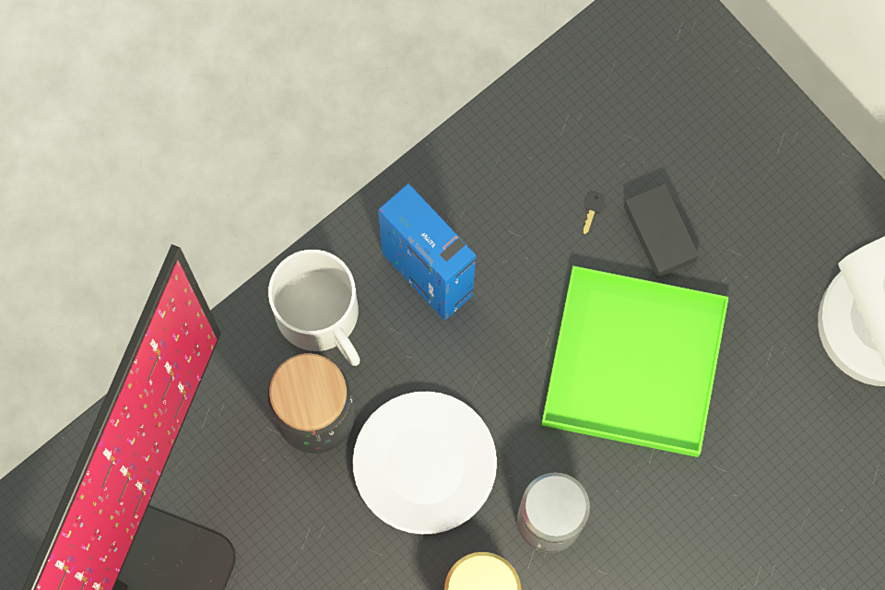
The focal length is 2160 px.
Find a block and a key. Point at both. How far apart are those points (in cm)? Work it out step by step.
Block: at (661, 230), depth ≈ 224.6 cm
Key: at (592, 208), depth ≈ 227.5 cm
Difference in the image plane ≈ 7.4 cm
Depth difference = 227.5 − 224.6 = 2.9 cm
Distance = √(difference in the image plane² + depth difference²) = √(7.4² + 2.9²) = 7.9 cm
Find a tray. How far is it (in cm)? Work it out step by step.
Location: (635, 361)
Opposite edges: (620, 441), (652, 282)
Apparent size = √((652 − 620)² + (441 − 282)²) = 162 px
Actual size ≈ 17.5 cm
Depth = focal length × actual size ÷ apparent size = 2160 × 17.5 ÷ 162 = 233.3 cm
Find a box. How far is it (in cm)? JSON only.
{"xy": [427, 252], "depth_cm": 208.0}
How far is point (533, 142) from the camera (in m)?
2.29
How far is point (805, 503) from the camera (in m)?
2.21
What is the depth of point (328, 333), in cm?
217.1
